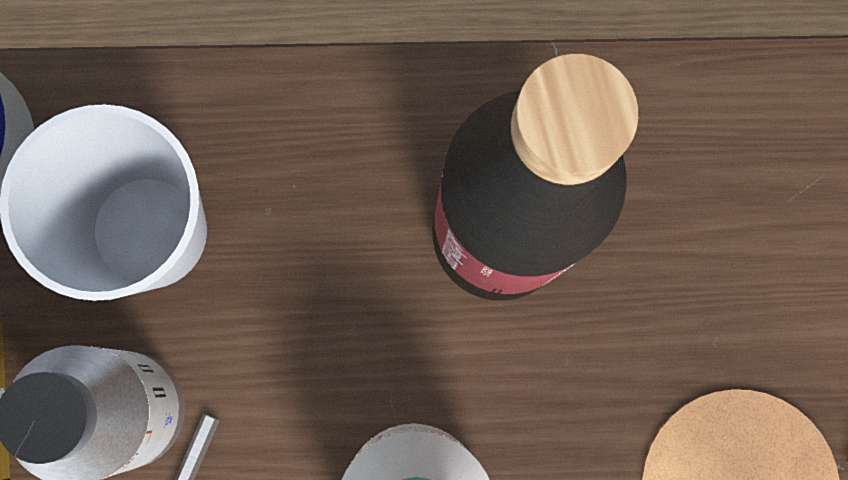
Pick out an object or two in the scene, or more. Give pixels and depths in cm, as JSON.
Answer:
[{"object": "cup", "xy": [103, 204], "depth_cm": 51.1}]

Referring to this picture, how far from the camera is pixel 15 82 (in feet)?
1.709

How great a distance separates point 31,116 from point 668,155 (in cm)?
28.5

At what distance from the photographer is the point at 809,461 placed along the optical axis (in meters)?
0.503

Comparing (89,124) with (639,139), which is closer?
(89,124)

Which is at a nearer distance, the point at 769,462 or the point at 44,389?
the point at 44,389

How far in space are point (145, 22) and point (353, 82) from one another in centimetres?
78.5

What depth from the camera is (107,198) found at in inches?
20.12

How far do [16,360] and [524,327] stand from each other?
0.222 meters

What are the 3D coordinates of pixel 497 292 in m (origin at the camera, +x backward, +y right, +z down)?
(-0.471, 0.030, 0.021)

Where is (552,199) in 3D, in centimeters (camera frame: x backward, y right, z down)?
(-32.5, 3.6, -1.1)

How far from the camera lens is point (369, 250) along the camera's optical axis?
51.5cm

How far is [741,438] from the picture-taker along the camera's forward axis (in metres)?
0.503

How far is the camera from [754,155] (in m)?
0.523

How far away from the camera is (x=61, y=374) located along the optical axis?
0.391m

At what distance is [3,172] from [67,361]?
11.4 centimetres

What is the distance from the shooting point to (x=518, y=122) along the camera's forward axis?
0.287m
